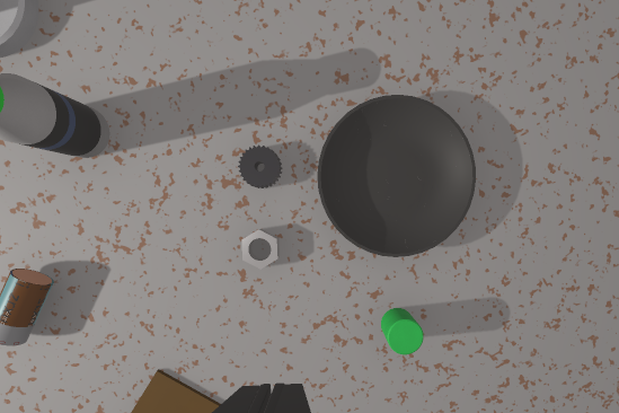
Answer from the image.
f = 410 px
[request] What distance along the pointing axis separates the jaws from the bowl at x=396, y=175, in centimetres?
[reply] around 30.3 centimetres
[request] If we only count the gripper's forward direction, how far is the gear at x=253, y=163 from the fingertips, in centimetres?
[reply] around 28.4 centimetres
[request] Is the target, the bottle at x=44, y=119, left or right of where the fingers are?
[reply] left
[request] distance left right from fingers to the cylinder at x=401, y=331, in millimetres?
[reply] right: 67 millimetres
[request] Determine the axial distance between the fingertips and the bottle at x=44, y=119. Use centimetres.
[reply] around 20.8 centimetres
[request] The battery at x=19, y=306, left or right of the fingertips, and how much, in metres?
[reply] left: 0.265 metres
